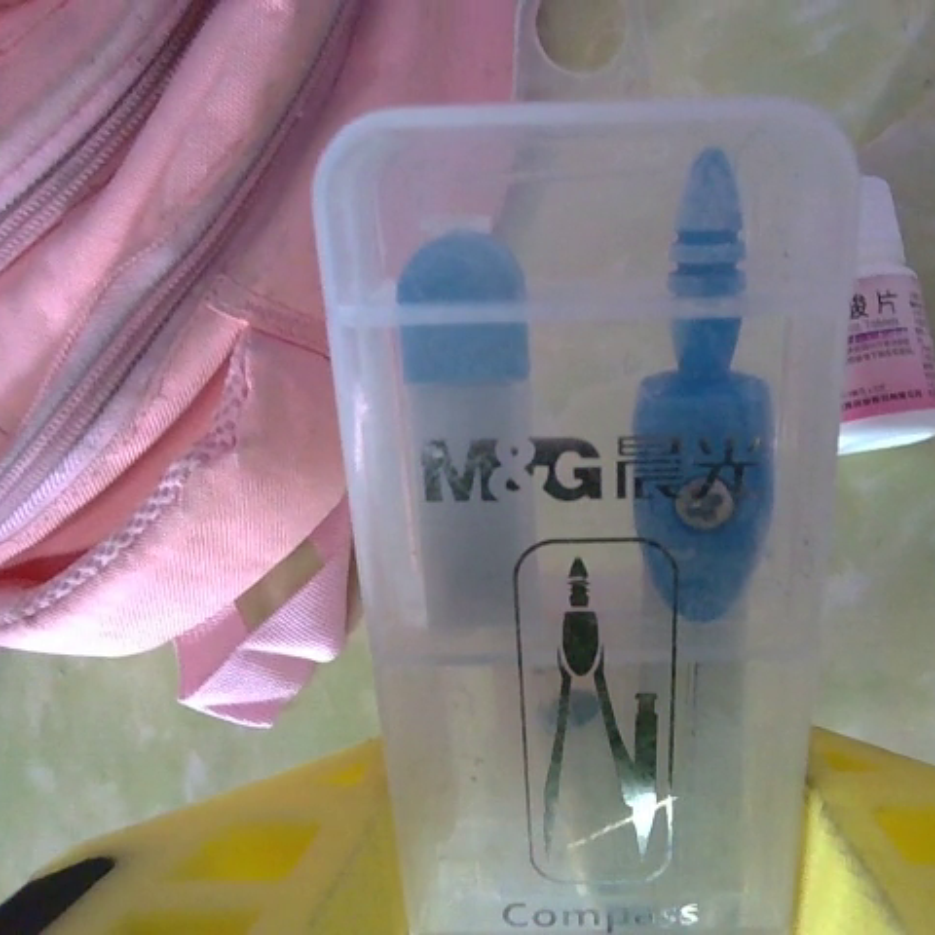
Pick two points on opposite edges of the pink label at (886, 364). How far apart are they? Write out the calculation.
True size ~ 2.6 cm
Edges: (874, 277), (894, 412)
Size in pixels = sqrt((894 - 874)**2 + (412 - 277)**2) = 136 px
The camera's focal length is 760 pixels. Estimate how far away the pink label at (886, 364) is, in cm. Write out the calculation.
Distance from the camera = focal length * true size / size in pixels = 760 * 2.6 / 136 = 14.5 cm
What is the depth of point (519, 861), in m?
0.074
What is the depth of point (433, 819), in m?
0.073
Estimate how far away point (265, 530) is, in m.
0.180
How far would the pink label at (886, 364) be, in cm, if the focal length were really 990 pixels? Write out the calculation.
Distance from the camera = focal length * true size / size in pixels = 990 * 2.6 / 136 = 18.9 cm
